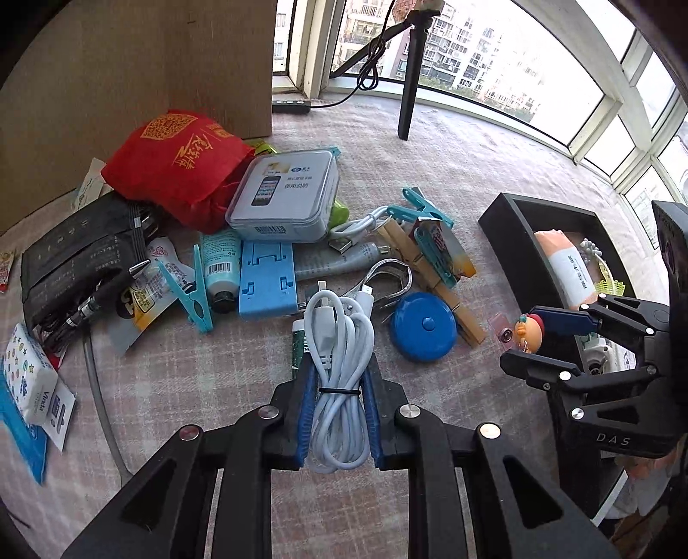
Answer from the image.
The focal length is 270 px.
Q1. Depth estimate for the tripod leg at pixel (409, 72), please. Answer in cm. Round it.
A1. 23 cm

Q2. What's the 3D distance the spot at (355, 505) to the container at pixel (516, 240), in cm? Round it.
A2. 25 cm

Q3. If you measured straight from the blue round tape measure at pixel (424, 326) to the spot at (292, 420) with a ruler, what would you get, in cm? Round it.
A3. 12 cm

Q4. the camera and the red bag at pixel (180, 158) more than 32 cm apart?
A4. No

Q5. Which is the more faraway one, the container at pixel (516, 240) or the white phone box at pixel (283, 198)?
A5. The container

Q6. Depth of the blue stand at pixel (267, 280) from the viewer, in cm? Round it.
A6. 16 cm

